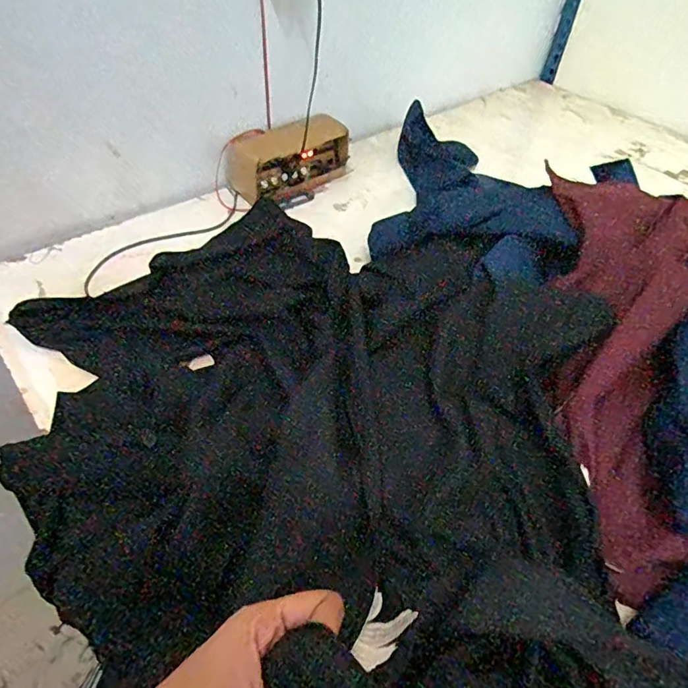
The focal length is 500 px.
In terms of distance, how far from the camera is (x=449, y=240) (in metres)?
0.581

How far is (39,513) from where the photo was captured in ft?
1.370

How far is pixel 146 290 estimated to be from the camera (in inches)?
23.36

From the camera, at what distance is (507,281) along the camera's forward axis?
0.519m

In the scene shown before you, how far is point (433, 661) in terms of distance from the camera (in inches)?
15.18

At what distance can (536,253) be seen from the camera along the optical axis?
0.522m

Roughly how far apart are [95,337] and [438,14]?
80.2cm

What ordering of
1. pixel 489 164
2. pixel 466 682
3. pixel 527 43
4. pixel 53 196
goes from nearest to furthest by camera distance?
pixel 466 682 → pixel 53 196 → pixel 489 164 → pixel 527 43

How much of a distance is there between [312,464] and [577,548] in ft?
0.802

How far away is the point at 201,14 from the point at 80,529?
56.8 centimetres

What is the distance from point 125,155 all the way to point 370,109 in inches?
18.74

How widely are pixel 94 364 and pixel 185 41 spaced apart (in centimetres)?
38.8

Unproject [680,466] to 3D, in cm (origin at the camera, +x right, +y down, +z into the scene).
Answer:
(26.4, 9.6, 39.2)

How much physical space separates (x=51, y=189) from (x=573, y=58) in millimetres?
1062

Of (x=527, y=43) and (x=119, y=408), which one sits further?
(x=527, y=43)

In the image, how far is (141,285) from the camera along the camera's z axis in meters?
0.603

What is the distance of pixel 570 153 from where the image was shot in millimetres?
920

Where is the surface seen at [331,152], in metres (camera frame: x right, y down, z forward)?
(-0.019, -0.302, 0.788)

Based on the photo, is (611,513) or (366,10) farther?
(366,10)

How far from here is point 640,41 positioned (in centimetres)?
102.1

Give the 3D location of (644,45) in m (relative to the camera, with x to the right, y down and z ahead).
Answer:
(0.616, -0.612, 1.024)

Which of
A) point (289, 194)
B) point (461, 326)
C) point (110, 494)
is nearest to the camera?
point (110, 494)
